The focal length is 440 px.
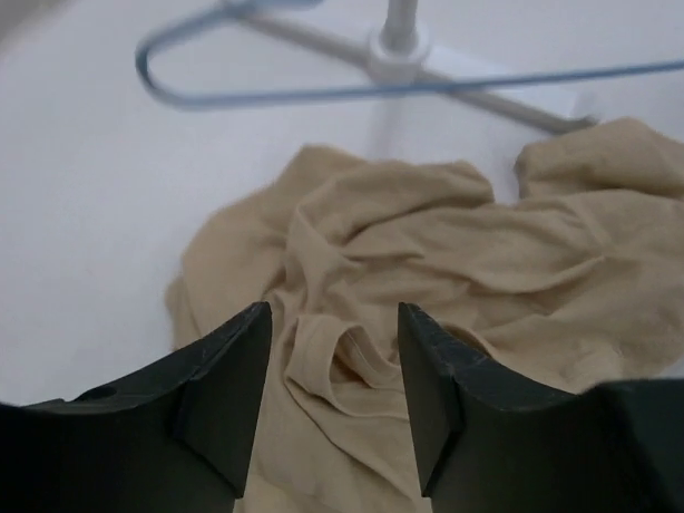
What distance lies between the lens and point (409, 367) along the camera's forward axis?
116 mm

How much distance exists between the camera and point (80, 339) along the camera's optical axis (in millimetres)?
342

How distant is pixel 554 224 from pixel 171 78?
0.374m

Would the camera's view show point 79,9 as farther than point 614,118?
Yes

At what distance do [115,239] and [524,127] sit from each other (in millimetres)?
371

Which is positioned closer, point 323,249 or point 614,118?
point 323,249

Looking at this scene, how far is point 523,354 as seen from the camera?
0.309 meters

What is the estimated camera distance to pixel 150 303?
349 mm

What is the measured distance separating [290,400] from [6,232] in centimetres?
30.8

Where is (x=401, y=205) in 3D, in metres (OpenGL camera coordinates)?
(0.043, 0.037, -0.317)

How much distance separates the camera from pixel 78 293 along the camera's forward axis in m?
0.355

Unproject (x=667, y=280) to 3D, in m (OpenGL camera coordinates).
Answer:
(0.217, -0.016, -0.284)

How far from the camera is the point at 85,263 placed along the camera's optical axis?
0.364m

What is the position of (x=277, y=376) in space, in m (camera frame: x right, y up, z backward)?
(-0.037, -0.070, -0.252)

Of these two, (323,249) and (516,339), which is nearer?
(323,249)

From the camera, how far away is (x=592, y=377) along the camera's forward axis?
30.1 centimetres

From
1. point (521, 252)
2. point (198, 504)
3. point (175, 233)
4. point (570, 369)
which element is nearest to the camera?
point (198, 504)

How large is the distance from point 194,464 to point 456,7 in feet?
1.602

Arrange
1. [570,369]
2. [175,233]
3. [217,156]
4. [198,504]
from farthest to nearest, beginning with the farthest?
[217,156], [175,233], [570,369], [198,504]

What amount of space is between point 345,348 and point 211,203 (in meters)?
0.193

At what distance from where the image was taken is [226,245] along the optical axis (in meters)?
0.331

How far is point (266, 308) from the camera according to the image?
14.5 centimetres

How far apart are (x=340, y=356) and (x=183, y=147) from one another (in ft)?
0.823
